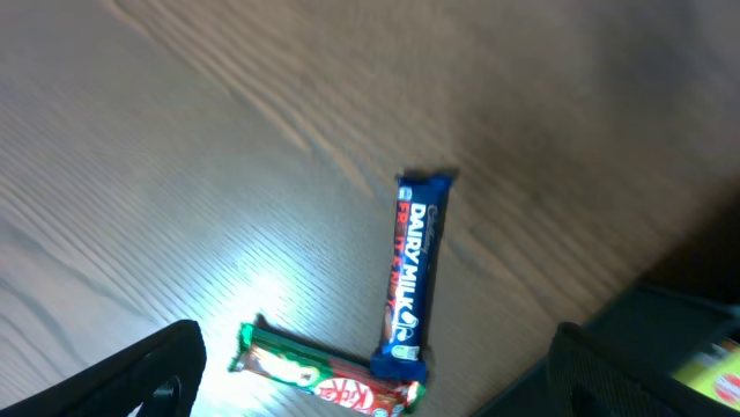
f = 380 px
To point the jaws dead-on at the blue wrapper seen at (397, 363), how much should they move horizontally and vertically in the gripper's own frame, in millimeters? Aligning the claw with the blue wrapper seen at (397, 363) in the gripper's frame takes 17 millimeters right and 141 millimeters down.
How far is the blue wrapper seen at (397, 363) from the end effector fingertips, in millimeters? Measured at the fingertips, my distance to the blue wrapper seen at (397, 363) is 184 millimeters.
